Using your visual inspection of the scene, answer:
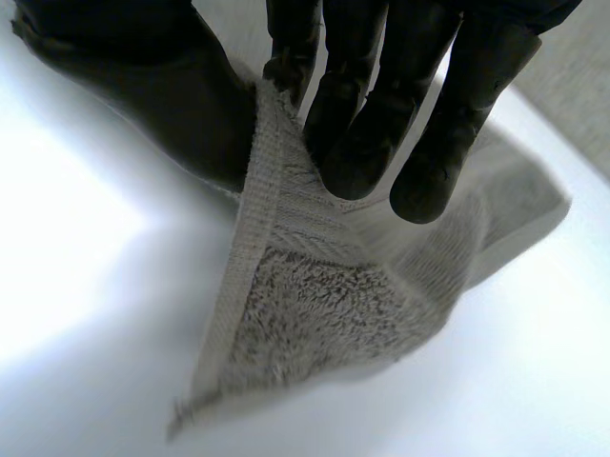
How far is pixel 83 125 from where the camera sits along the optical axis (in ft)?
0.95

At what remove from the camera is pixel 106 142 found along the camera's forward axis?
290 mm

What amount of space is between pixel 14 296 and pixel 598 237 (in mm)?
556

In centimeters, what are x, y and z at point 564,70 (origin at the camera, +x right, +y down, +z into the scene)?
(35.4, -20.8, 50.0)

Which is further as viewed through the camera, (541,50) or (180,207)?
(541,50)

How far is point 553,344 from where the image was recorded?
0.34m

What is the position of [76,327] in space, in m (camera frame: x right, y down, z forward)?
(-0.136, 0.061, 0.225)

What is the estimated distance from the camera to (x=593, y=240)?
42.6 centimetres

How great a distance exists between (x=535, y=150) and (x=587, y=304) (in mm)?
202

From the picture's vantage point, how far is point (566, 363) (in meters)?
0.34

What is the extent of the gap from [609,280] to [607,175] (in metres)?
0.17

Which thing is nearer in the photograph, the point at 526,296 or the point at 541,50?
the point at 526,296

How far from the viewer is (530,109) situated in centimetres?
52.8

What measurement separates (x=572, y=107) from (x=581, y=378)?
1.187ft

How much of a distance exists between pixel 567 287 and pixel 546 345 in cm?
7.8

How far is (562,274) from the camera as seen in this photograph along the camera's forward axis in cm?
38.5

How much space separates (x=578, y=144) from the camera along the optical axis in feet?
1.67

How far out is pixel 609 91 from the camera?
472 millimetres

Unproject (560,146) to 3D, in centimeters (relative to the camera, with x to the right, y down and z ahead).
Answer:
(35.1, -10.7, 50.3)
